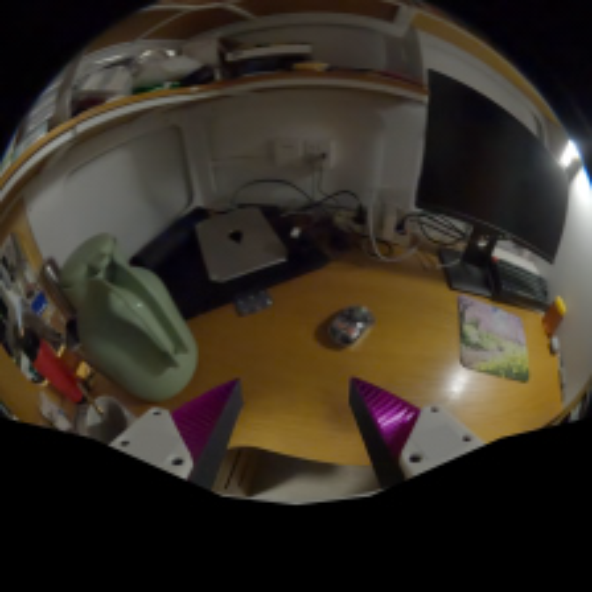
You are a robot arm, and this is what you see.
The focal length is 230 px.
| camera-to-pixel (321,194) distance | 0.695 m |
| pixel (186,154) distance to camera | 0.610 m |
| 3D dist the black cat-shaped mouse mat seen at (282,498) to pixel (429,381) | no black cat-shaped mouse mat in this image |
| the wooden desk seen at (292,366) distance from lens | 0.379 m |
| depth to the small grey mouse | 0.395 m |
